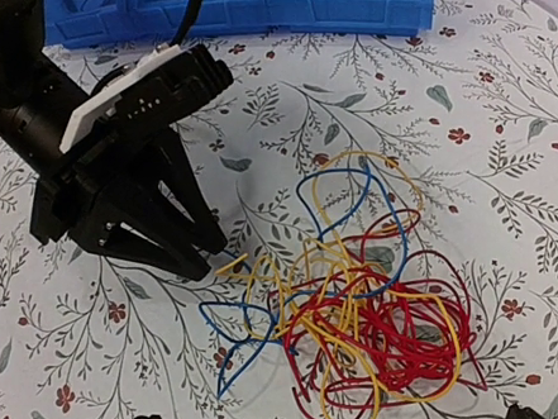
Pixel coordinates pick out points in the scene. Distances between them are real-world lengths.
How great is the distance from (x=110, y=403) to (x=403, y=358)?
7.44 inches

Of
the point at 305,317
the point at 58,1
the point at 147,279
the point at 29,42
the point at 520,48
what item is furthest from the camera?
the point at 58,1

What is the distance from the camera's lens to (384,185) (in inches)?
11.80

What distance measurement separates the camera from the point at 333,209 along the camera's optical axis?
11.70 inches

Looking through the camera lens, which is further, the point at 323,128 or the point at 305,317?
the point at 323,128

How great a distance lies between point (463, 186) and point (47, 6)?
1.671 ft

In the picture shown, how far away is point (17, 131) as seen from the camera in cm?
21.3

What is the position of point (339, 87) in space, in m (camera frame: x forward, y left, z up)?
(0.361, -0.051, 0.105)

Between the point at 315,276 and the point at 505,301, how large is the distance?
4.84 inches

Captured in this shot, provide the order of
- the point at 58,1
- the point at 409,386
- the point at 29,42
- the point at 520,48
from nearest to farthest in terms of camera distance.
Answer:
the point at 29,42 < the point at 409,386 < the point at 520,48 < the point at 58,1

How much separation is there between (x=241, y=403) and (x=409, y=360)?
0.335 feet

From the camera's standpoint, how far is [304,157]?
0.327 meters

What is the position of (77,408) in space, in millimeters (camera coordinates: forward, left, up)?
(252, 140, -133)

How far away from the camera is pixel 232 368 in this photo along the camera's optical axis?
25.1 cm

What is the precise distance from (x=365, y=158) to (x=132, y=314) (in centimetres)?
20.2

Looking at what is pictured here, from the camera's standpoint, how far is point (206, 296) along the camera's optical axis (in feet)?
0.917

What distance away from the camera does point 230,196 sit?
0.319m

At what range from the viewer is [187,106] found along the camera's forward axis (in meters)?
0.172

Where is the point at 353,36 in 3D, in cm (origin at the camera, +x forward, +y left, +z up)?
(39.9, -7.1, 17.2)

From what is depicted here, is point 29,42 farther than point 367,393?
No

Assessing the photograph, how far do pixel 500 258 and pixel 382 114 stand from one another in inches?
5.88

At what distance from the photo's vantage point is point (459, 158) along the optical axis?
0.986ft

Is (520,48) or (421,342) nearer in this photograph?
(421,342)
